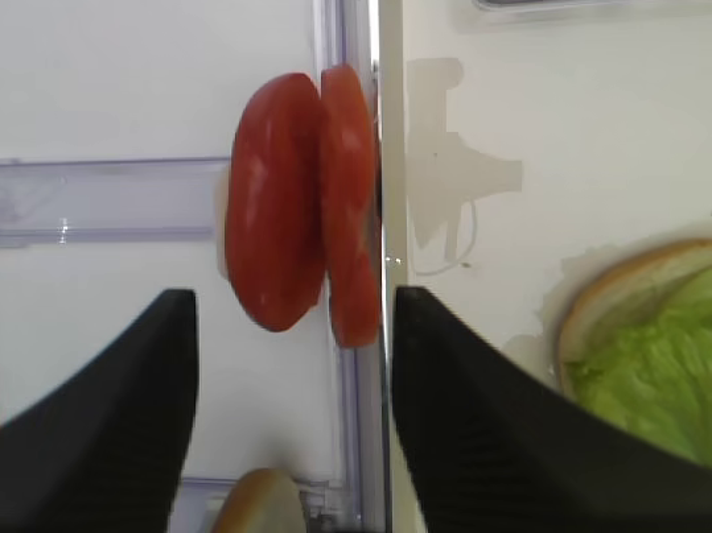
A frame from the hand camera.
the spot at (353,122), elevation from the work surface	2.5 in
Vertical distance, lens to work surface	9.8 in
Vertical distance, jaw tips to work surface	5.3 in
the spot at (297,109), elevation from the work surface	1.8 in
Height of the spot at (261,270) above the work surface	2.5 in
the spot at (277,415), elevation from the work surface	0.0 in
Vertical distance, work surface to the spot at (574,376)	1.0 in
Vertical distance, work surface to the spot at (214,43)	0.0 in
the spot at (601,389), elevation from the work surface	1.3 in
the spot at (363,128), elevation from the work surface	2.5 in
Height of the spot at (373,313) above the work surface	2.2 in
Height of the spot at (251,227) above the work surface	2.6 in
